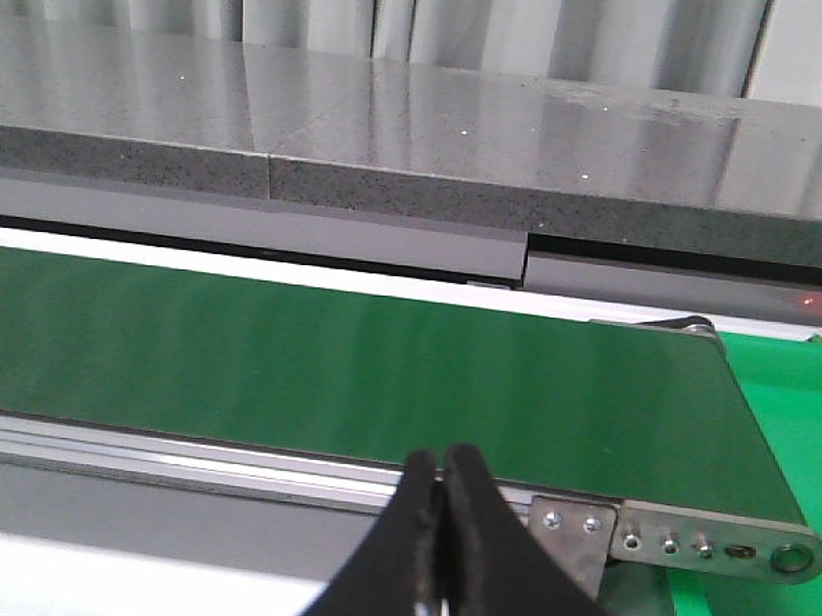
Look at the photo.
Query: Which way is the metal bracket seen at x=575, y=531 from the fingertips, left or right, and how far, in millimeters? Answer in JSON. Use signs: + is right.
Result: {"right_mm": 52}
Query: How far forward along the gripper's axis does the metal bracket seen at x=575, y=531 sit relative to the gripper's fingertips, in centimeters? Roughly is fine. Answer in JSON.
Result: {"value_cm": 13}
